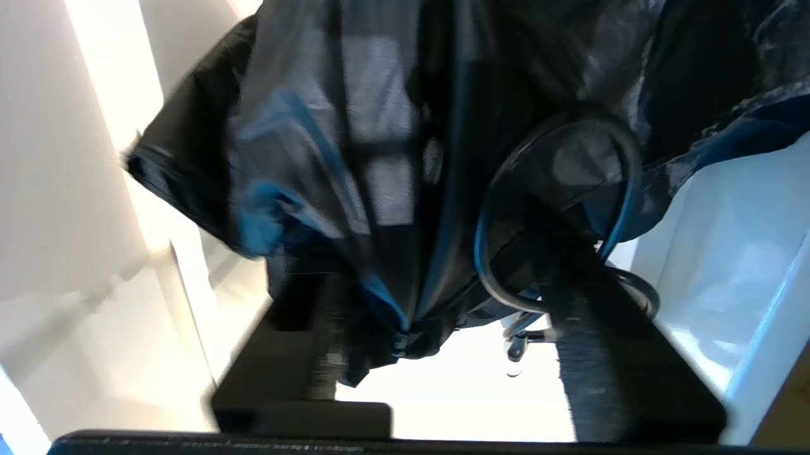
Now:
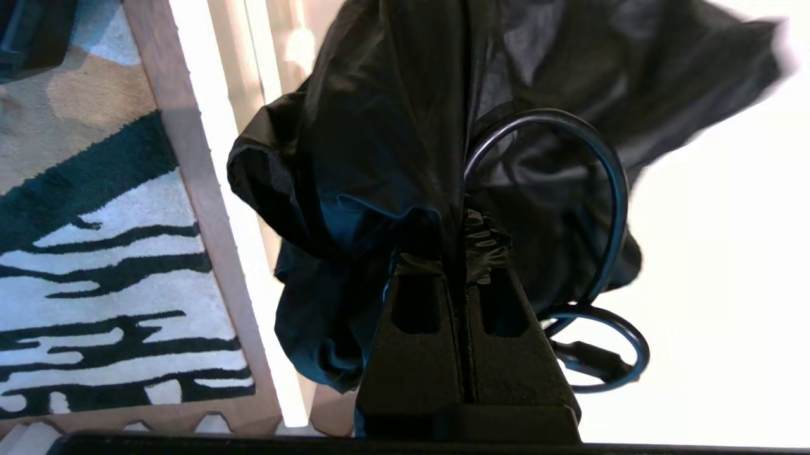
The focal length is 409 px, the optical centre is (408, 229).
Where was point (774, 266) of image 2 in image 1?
out of view
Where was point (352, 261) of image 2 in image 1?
moved
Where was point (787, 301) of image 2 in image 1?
out of view
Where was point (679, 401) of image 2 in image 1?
out of view
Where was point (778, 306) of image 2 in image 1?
out of view
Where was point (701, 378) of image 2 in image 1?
out of view
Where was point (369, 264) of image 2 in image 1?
moved
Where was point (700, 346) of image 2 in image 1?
out of view
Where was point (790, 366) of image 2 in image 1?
out of view
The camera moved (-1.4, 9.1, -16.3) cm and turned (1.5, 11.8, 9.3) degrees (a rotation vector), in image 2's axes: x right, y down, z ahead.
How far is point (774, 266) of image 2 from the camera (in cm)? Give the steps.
In image 1: out of view, so can't triangulate
Depth by eye ≈ 27.1 cm
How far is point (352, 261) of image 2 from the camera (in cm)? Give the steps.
In image 1: it moved, so can't triangulate
Depth by eye ≈ 13.5 cm
